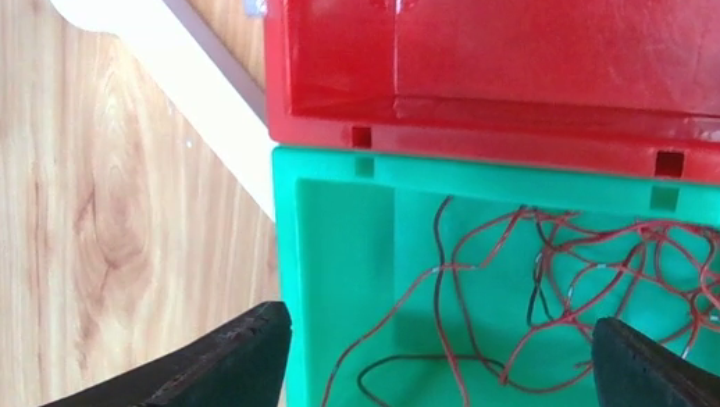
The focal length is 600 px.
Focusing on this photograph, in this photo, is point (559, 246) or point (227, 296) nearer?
point (559, 246)

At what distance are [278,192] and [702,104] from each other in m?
0.15

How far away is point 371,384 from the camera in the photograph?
254 millimetres

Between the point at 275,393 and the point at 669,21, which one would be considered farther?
the point at 669,21

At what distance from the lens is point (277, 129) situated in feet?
0.66

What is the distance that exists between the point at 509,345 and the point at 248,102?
0.524 feet

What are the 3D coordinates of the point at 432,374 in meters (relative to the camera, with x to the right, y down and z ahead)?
(0.033, 0.078, 0.267)

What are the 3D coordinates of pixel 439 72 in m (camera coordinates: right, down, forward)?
(0.034, -0.053, 0.249)

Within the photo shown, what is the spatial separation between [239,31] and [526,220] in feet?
0.52

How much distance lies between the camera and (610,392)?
0.396 ft

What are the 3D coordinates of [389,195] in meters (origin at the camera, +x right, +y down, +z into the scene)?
(0.014, -0.003, 0.267)

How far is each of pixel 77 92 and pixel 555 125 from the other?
275 millimetres

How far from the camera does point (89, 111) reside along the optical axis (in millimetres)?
350

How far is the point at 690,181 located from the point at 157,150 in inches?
10.59

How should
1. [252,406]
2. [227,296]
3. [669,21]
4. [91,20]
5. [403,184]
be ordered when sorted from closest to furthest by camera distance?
[252,406]
[403,184]
[669,21]
[91,20]
[227,296]

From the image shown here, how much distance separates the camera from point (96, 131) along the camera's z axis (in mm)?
352

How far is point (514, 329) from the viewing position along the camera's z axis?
257 mm

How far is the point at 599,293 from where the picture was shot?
234 millimetres

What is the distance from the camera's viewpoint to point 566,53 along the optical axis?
0.23 m

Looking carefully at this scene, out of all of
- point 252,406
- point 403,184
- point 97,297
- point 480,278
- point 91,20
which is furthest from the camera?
point 97,297

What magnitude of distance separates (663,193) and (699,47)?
0.279 feet

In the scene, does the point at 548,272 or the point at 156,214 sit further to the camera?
the point at 156,214

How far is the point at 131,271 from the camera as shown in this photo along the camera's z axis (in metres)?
0.37
